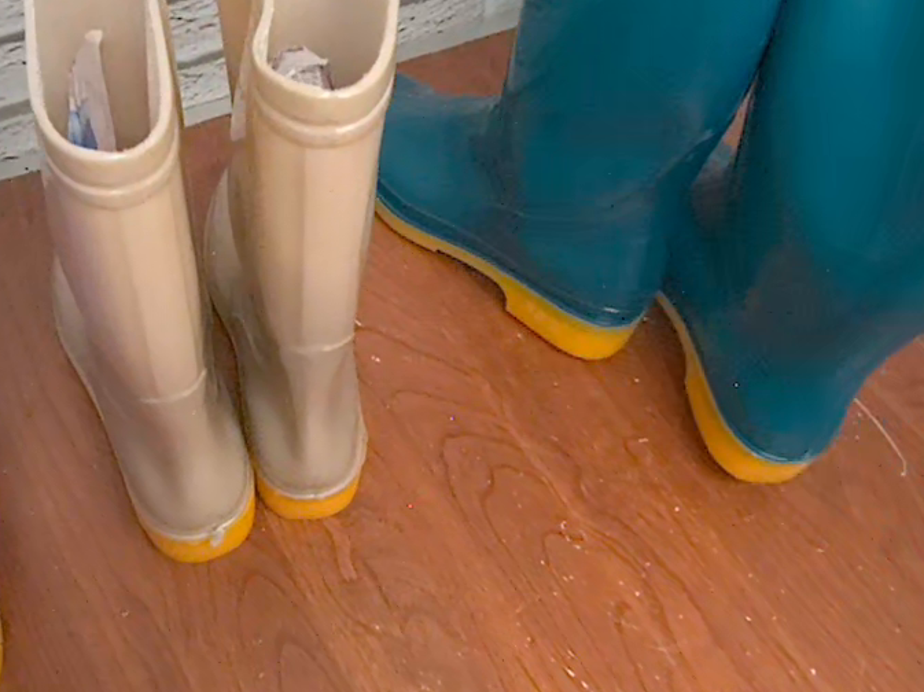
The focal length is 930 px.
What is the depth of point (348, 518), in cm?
48.2
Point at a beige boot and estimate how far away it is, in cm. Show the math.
Position in the image: (126, 293)
Endpoints: (46, 203), (181, 178)
Size in the image = √((181 - 46)² + (203 - 178)²) = 137 px
Physical size ≈ 3.8 cm
Depth = focal length · physical size / size in the image = 930 · 3.8 / 137 = 25.8 cm
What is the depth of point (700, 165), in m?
0.47
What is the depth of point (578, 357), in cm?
55.0
